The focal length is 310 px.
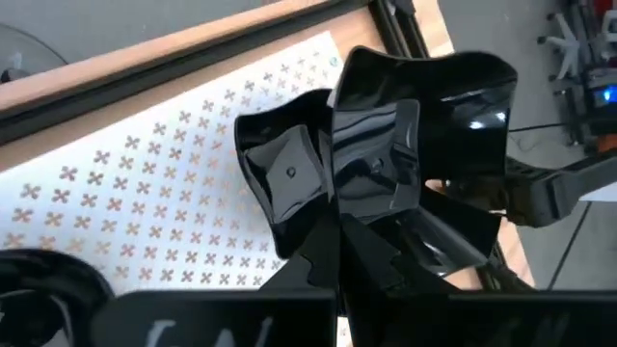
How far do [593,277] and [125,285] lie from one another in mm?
4340

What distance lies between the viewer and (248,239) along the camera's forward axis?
20.3 cm

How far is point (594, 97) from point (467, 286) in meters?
3.716

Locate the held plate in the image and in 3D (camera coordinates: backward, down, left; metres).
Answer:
[424,116], at (-0.129, -0.025, -0.047)

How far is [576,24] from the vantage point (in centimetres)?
302.0

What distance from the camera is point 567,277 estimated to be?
2.831 m

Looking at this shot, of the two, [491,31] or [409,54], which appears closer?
[409,54]

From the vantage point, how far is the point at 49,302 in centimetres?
11.9

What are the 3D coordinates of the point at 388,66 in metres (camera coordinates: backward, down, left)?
(-0.119, -0.042, -0.030)

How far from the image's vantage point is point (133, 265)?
166 mm

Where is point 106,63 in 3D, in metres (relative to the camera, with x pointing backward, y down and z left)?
(-0.264, -0.097, 0.175)

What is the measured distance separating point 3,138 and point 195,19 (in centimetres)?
19.1

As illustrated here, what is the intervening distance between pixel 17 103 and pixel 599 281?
14.979 ft

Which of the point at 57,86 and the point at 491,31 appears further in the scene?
the point at 491,31

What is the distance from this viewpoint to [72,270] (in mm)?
131

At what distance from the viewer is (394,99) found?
12.5 centimetres

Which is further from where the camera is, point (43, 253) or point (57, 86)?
point (57, 86)

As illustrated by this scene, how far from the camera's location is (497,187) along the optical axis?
19.48 inches
